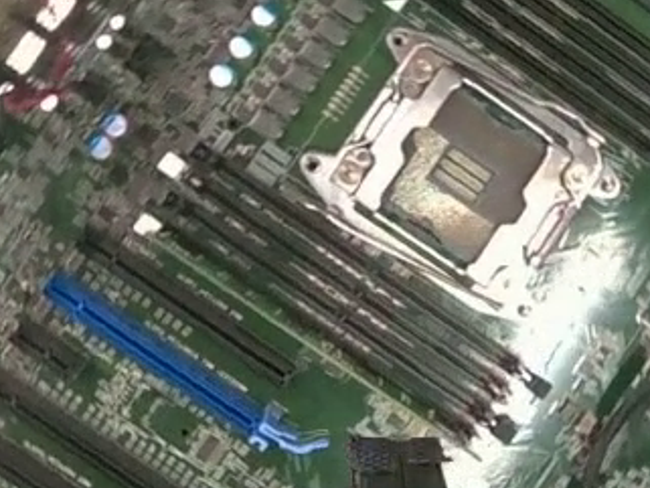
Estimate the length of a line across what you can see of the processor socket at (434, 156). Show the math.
Real size ≈ 8.6 cm
Edge pixels: (364, 114), (562, 234)
Size in pixels = √((562 - 364)² + (234 - 114)²) = 232 px
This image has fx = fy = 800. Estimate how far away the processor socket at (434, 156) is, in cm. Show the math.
Distance = focal length × real size / size in pixels = 800 × 8.6 / 232 = 29.7 cm
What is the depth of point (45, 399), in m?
0.292
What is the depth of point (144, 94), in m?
0.296
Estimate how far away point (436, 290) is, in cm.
29.8
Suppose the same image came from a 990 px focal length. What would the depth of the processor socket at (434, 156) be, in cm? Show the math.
Distance = focal length × real size / size in pixels = 990 × 8.6 / 232 = 36.7 cm
